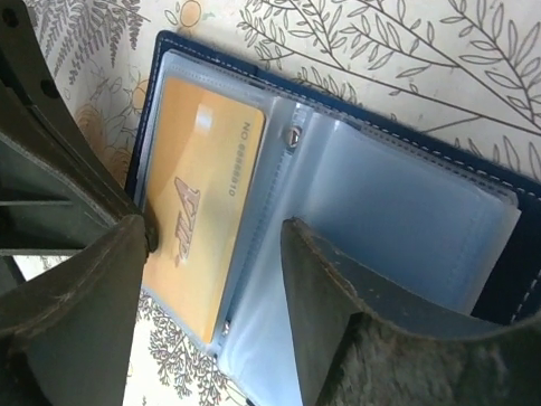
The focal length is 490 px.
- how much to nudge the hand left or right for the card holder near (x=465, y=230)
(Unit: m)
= right 0.058
